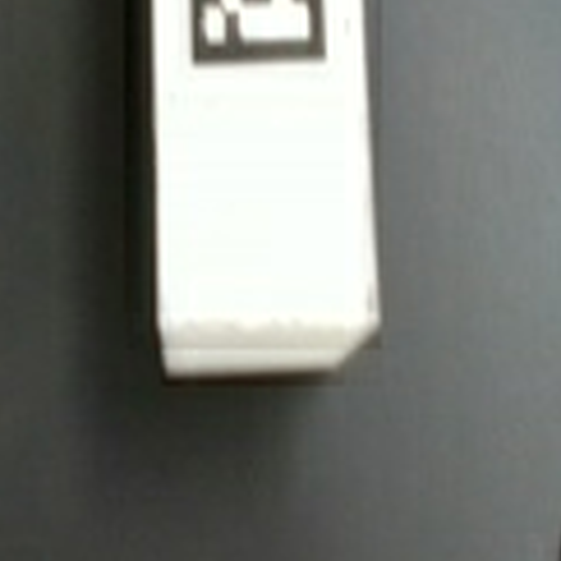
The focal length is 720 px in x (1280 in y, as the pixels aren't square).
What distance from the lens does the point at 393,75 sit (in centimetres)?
13.5

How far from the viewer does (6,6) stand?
12.6 centimetres

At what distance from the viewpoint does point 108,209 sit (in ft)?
0.414

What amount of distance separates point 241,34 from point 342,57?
0.047 feet

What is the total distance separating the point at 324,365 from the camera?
4.95 inches

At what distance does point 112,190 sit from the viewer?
12.7 centimetres

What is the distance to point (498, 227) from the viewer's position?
0.443ft

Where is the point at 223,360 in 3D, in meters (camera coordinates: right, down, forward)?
(-0.009, 0.007, 0.114)

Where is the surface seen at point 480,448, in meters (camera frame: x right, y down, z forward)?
(0.034, 0.016, 0.131)

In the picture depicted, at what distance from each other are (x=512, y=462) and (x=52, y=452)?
79 millimetres

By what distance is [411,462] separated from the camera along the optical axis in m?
0.129

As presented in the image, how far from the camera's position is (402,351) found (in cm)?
13.1

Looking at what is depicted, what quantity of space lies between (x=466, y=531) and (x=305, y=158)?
5.2 cm

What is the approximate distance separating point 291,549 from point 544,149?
6.2cm

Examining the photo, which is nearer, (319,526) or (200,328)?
(200,328)

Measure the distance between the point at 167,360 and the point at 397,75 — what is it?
0.053 m

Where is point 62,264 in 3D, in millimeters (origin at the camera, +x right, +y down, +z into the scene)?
(-38, -1, 124)

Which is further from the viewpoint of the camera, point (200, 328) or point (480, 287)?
point (480, 287)

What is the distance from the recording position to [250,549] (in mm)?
124

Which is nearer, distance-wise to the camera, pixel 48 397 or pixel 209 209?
pixel 209 209

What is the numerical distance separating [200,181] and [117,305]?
0.110 feet
